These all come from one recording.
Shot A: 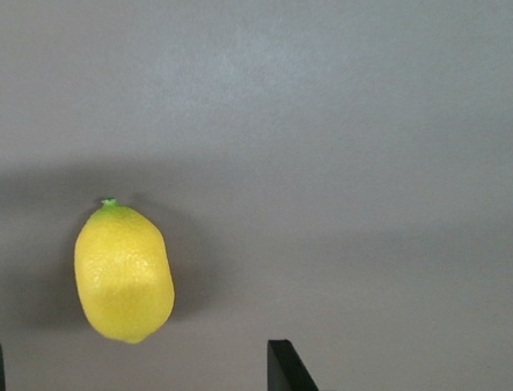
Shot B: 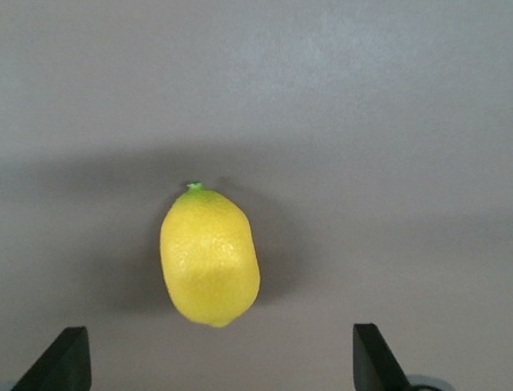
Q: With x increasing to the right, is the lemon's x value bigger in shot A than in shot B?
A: no
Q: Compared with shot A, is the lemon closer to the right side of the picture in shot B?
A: yes
